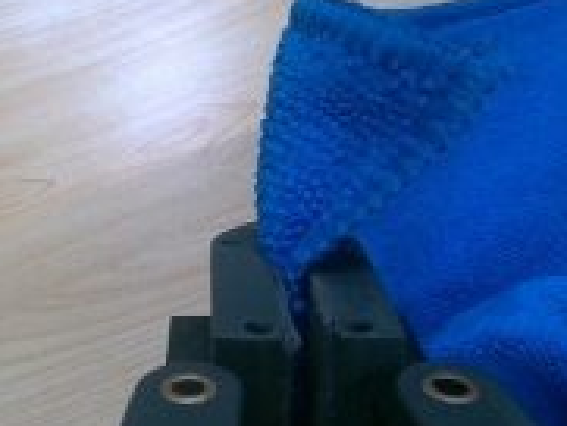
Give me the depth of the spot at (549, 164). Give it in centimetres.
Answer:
It's roughly 20.9 centimeters from the lens.
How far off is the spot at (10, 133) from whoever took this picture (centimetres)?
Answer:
Approximately 27.1 centimeters.
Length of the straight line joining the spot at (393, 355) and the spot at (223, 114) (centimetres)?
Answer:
Roughly 23.2 centimeters in a straight line.
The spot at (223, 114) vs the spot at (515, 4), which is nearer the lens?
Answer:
Closer: the spot at (515, 4)
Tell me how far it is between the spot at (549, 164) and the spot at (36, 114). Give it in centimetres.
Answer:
I'd say 19.9 centimeters.
